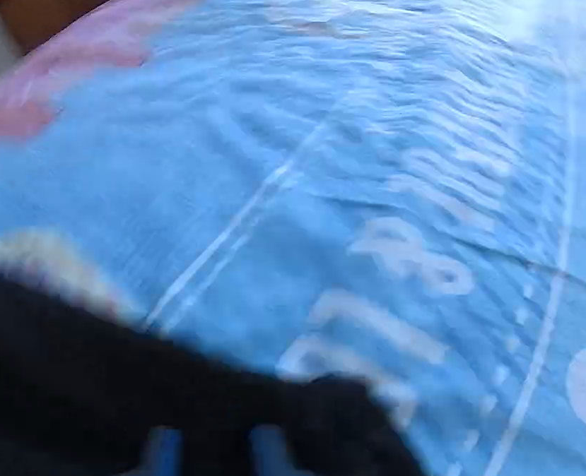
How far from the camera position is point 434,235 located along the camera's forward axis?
0.157 meters

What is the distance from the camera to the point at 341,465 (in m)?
0.100

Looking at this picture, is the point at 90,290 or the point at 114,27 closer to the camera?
the point at 90,290

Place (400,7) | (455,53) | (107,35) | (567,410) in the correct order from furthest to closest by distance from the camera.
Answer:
(107,35) > (400,7) > (455,53) > (567,410)

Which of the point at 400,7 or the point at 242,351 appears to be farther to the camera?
the point at 400,7

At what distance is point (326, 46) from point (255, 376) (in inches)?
10.30

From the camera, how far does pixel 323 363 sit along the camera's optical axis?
12.9 cm

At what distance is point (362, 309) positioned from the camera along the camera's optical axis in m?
0.140

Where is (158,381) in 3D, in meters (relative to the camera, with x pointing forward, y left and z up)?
(0.120, 0.039, -0.042)

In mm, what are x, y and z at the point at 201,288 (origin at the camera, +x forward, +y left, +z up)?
(160, 34, -19)

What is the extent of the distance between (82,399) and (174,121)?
0.193 m

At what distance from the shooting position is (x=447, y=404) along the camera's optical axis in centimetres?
11.3

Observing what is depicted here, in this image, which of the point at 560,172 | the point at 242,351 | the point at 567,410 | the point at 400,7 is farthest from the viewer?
the point at 400,7

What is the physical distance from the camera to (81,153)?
0.262 meters

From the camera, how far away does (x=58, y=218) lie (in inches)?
8.45

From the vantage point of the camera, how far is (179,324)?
15.0 cm

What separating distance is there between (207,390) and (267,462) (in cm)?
3.4

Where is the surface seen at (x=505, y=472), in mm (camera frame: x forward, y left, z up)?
(96, -61, -58)

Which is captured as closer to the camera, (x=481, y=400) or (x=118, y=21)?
(x=481, y=400)

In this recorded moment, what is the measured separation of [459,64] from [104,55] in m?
0.334

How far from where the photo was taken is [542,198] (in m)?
0.161

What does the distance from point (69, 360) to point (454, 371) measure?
0.401ft

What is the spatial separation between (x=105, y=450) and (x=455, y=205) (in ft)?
0.498
